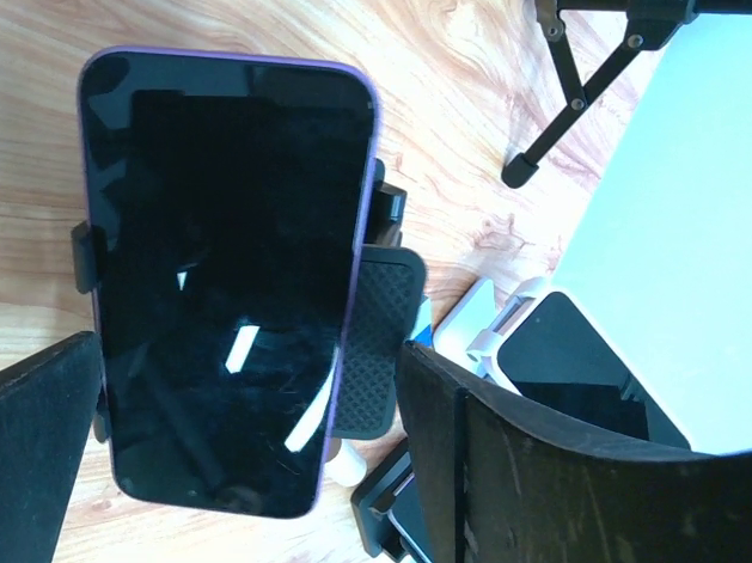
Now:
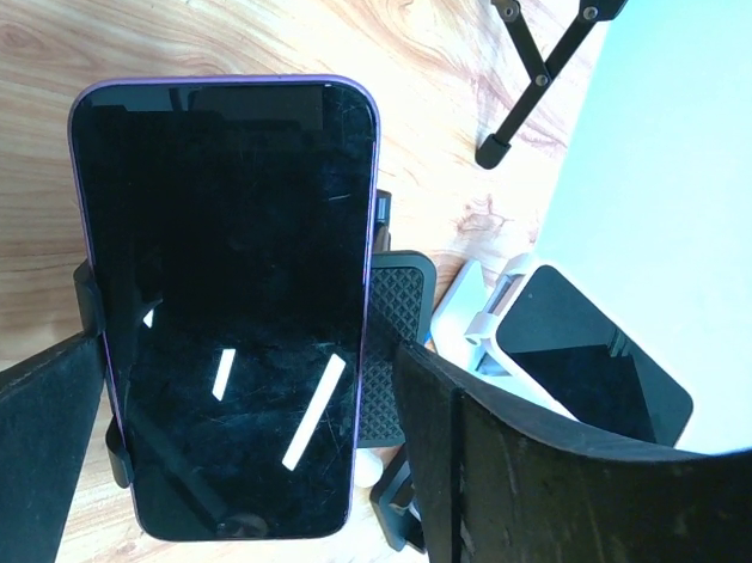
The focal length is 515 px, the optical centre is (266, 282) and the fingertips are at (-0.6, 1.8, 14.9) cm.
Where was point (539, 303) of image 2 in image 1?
[546, 328]
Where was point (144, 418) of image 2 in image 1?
[126, 378]
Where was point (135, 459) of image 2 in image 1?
[116, 417]
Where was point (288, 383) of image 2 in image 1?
[267, 362]
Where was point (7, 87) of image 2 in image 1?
[40, 40]
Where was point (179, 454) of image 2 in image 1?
[159, 417]
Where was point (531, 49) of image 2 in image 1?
[571, 72]
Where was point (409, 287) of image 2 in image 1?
[398, 284]
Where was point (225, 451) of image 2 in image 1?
[202, 421]
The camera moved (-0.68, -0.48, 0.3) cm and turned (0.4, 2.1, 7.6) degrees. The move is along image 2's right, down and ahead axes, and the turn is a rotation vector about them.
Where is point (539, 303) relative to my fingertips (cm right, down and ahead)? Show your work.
Match in image 1: (546, 328)
Lens distortion: small
With the camera's turn undone = (546, 328) rotated by (-0.4, -2.1, -7.6) degrees = (526, 295)
Disparity in x = 526 - 539 = -13 px
Pixels from centre = 526 - 266 = 260 px
Depth = (focal length × move right - pixels from centre × move ahead) / disparity = (515 × (-0.68) - 260 × 0.3) / (-13) = (-350.2 - 78) / (-13) = -428.2 / (-13) = 32.9 cm
Right of the camera ≈ 17.6 cm
Down from the camera ≈ 1.3 cm
From the fingertips = (right, down, depth) - fingertips = (17.6, 1.3, 32.9) - (-0.6, 1.8, 14.9) = (18.2, -0.5, 18.0) cm
Would closing now pinch that exact spot? no
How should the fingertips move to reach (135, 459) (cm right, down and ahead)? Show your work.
Match in image 1: (116, 417)
Lens distortion: small
With the camera's turn undone = (116, 417) rotated by (-0.4, -2.1, -7.6) degrees = (115, 442)
Disparity in x = 115 - 135 = -20 px
Pixels from centre = 115 - 266 = -151 px
Depth = (focal length × move right - pixels from centre × move ahead) / disparity = (515 × (-0.68) - (-151) × 0.3) / (-20) = (-350.2 - (-45.3)) / (-20) = -304.9 / (-20) = 15.2 cm
Right of the camera = (x - centre x) × depth / focal length = (135 - 266) × 15.2 / 515 = -3.9 cm
Down from the camera = (y - centre y) × depth / focal length = (459 - 282) × 15.2 / 515 = 5.2 cm
From the fingertips = (right, down, depth) - fingertips = (-3.9, 5.2, 15.2) - (-0.6, 1.8, 14.9) = (-3.3, 3.4, 0.3) cm
Would closing now pinch that exact spot? no
